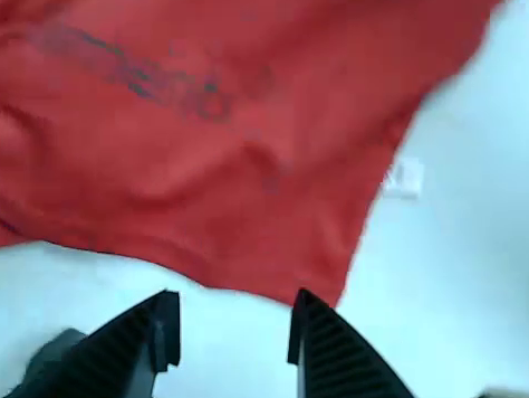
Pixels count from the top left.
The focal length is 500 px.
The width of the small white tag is 1.5 centimeters.
